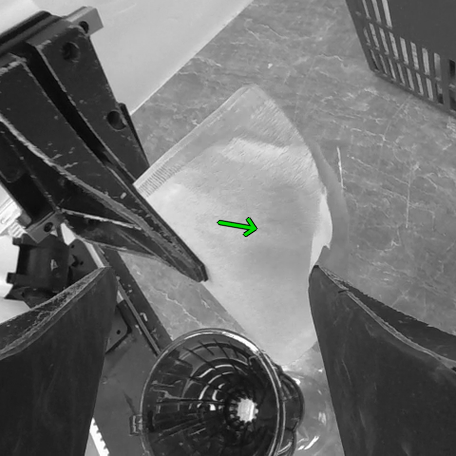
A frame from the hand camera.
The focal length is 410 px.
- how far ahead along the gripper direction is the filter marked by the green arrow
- About 2.7cm
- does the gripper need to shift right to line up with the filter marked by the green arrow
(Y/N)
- Y
